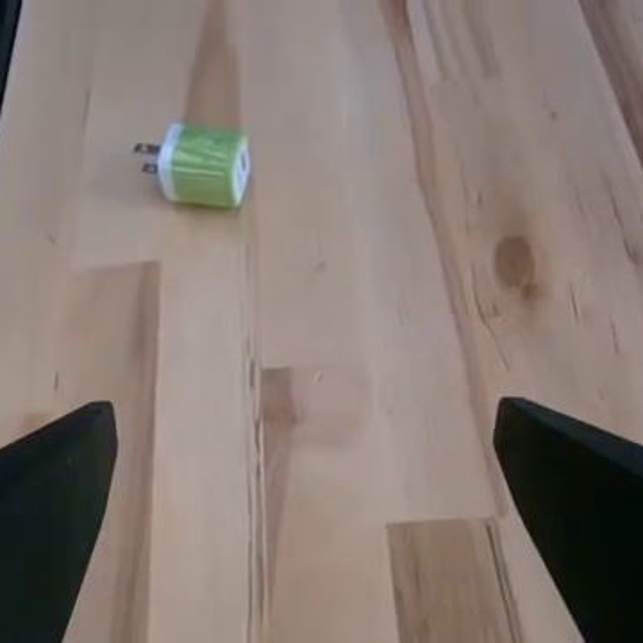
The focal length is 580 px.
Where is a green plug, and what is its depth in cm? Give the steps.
Location: (200, 161)
Edge pixels: (155, 160), (249, 169)
Size in pixels = √((249 − 155)² + (169 − 160)²) = 94 px
Real size ≈ 4.2 cm
Depth = focal length × real size / size in pixels = 580 × 4.2 / 94 = 25.9 cm
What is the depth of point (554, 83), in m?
0.282
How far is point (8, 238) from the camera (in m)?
0.282
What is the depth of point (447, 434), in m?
0.221
